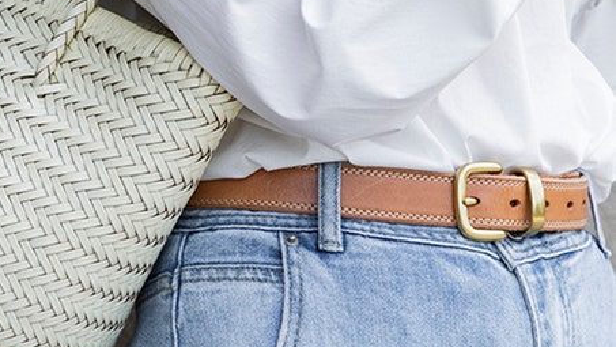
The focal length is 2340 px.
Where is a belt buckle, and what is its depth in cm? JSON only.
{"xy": [473, 202], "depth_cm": 138.1}
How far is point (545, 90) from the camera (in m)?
1.430
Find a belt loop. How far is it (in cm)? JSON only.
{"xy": [331, 208], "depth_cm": 137.3}
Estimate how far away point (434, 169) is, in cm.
138.1
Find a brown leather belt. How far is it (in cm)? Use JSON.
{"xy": [418, 196], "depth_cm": 137.9}
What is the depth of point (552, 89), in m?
1.433
